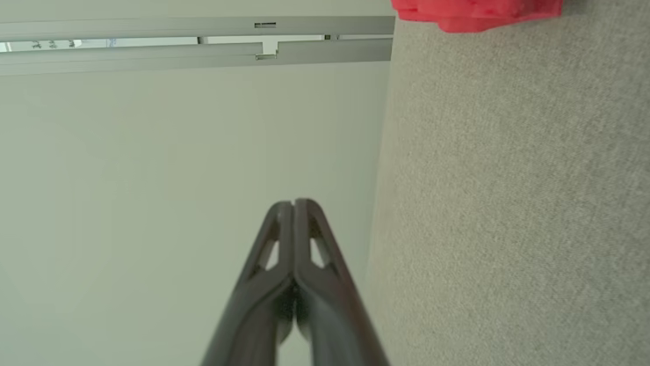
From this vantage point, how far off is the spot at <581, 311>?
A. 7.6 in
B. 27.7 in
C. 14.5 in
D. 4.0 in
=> A.
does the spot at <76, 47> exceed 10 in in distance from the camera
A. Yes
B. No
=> A.
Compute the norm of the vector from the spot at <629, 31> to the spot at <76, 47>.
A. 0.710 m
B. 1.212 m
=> A.
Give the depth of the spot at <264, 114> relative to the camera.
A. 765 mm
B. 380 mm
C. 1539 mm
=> A.
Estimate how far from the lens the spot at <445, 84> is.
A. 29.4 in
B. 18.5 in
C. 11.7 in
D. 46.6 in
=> C.
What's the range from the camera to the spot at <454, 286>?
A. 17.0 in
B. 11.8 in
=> B.
